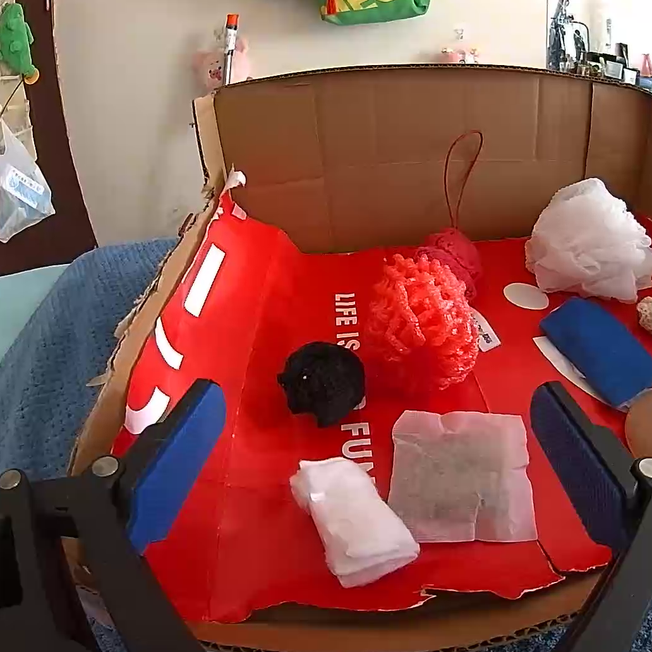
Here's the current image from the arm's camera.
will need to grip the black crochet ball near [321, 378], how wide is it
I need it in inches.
approx. 1.4 inches

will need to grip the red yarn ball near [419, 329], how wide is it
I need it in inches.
approx. 1.8 inches

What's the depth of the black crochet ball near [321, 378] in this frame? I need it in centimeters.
approx. 15.2 centimeters

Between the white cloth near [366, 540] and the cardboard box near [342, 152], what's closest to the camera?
the white cloth

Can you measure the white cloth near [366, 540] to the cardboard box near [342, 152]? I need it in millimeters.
approx. 232 millimeters

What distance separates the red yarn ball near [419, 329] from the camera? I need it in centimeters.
approx. 14.6 centimeters

